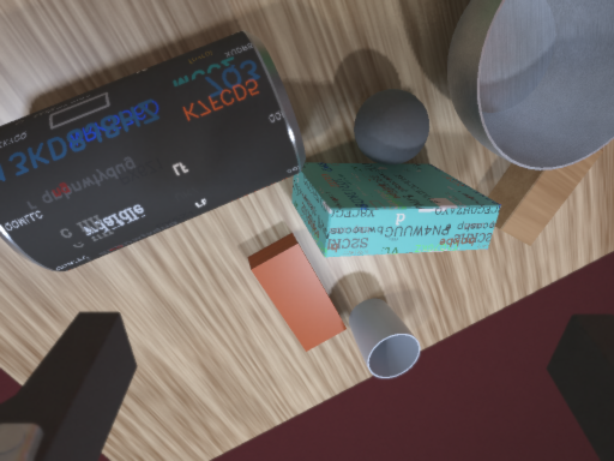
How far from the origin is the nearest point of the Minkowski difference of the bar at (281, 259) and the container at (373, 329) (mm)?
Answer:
6
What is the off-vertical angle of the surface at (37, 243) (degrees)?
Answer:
77
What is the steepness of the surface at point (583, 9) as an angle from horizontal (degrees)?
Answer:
58
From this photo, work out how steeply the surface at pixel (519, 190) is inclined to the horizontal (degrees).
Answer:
89
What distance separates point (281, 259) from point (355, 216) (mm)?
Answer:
77
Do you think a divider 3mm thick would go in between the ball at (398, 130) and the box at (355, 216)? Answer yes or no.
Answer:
yes
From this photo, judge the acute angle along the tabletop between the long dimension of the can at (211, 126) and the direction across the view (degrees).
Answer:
19
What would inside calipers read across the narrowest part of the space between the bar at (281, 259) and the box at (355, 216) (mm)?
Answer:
21
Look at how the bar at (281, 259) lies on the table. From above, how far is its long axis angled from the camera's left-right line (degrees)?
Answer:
65
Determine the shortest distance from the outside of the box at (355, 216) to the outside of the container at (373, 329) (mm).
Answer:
74
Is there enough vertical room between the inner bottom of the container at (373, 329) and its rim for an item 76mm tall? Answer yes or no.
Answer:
no
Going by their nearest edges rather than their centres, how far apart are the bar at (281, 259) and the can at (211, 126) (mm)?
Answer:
52
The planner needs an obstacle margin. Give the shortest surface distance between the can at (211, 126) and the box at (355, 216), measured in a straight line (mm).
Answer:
10
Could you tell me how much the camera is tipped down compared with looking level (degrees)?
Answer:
60
